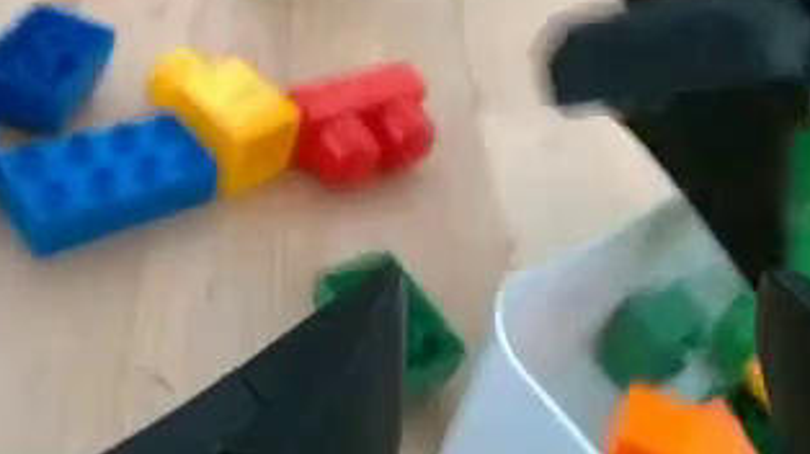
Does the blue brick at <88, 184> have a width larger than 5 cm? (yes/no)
No.
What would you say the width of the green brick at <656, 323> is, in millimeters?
Just about 30 mm.
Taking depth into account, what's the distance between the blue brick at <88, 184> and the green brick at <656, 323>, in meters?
They're about 0.195 m apart.
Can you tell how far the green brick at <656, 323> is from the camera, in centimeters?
Roughly 29.1 cm.
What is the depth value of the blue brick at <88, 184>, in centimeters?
I'd say 27.1 cm.
